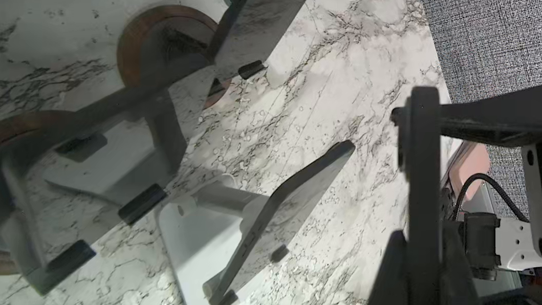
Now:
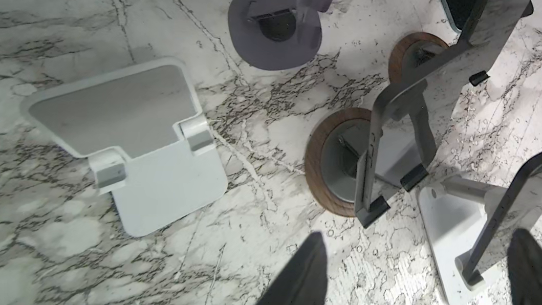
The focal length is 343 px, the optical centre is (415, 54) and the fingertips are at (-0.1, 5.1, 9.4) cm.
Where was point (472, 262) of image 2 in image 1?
[223, 285]
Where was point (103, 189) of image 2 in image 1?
out of view
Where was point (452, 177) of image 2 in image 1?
[210, 186]
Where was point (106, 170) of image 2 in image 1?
out of view
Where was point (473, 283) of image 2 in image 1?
out of view
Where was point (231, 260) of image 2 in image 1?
out of view
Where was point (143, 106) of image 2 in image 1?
out of view
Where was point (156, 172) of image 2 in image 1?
out of view
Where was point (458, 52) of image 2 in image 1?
[208, 63]
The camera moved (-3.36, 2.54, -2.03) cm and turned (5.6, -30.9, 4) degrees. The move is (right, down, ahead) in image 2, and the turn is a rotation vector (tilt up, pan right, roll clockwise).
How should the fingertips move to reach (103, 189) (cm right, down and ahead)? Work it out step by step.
Same point in image 1: out of view, so can't triangulate
Estimated depth ≈ 21.5 cm
Right of the camera ≈ -19.6 cm
Down from the camera ≈ 7.9 cm
Offset = (right, down, depth) - fingertips = (-19.6, 7.9, 21.5) - (-0.1, 5.1, 9.4) = (-19.5, 2.8, 12.1) cm
If I closed now, would that point be between the fingertips? no
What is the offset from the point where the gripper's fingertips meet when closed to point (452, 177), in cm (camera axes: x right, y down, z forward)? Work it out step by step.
Same point in image 1: (210, 186)
Lens distortion: small
Without the rotation = (210, 186) rotated by (-5.6, 30.9, -4) degrees = (421, 211)
Parallax in y = 211 - 177 = 34 px
Pixels from centre = 211 - 54 = 157 px
Depth = (focal length * move down - pixels from centre * move ahead) / parallax = (343 * 2.54 - 157 * (-2.03)) / 34 = (871.22 - (-318.71)) / 34 = 1189.93 / 34 = 35.0 cm
Right of the camera ≈ 3.8 cm
Down from the camera ≈ 11.8 cm
Offset = (right, down, depth) - fingertips = (3.8, 11.8, 35.0) - (-0.1, 5.1, 9.4) = (3.9, 6.7, 25.6) cm
If I closed now, would that point be between the fingertips? no
